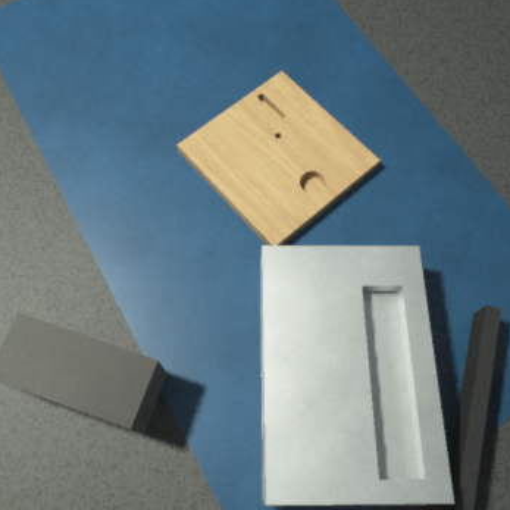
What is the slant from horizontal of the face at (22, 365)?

0°

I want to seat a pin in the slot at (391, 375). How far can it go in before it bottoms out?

1.3 cm

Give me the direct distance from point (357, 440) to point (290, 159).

21.0 cm

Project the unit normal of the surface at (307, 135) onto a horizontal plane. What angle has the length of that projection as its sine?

0°

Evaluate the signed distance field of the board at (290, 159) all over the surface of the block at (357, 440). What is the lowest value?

1.0 cm

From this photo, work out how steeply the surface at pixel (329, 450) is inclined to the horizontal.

0°

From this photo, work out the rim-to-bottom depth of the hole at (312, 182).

0.8 cm

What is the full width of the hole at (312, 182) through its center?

2.0 cm

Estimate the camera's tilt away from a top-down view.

21°

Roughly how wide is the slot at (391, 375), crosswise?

2.6 cm

